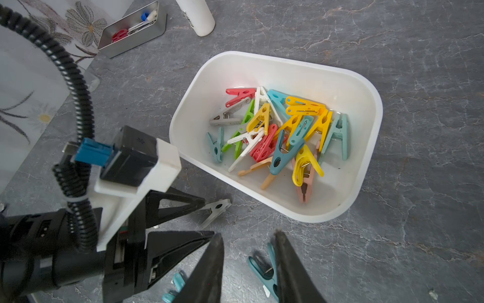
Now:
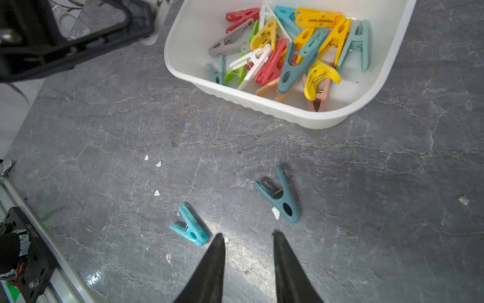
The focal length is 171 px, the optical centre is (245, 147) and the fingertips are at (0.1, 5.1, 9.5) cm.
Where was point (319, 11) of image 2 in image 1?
[305, 103]
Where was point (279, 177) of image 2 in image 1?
[270, 255]
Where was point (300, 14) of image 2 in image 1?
[289, 104]
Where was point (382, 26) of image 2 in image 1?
[359, 124]
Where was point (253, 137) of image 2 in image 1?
[247, 209]
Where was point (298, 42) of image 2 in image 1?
[288, 126]
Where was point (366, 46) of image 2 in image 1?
[345, 139]
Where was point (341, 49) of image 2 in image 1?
[325, 138]
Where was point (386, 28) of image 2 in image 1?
[361, 129]
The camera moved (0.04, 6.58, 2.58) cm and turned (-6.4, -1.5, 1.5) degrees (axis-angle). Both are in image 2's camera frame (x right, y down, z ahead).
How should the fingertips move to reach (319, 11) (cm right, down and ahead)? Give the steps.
In image 1: (305, 103)
Lens distortion: small, but non-square pixels can throw off triangulation
Depth ≈ 20.9 cm
Right of the camera ≈ 9.0 cm
Down from the camera ≈ -15.4 cm
Offset = (right, down, depth) - fingertips = (9.0, -15.4, 20.9) - (0.1, 5.1, 9.5) = (8.9, -20.5, 11.4) cm
If I closed now, would that point be between the fingertips? no
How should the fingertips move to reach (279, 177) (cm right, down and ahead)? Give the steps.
In image 1: (270, 255)
Lens distortion: small, but non-square pixels can throw off triangulation
Depth ≈ 18.7 cm
Right of the camera ≈ 3.8 cm
Down from the camera ≈ 3.1 cm
Offset = (right, down, depth) - fingertips = (3.8, 3.1, 18.7) - (0.1, 5.1, 9.5) = (3.7, -2.0, 9.2) cm
If I closed now, would that point be between the fingertips? no
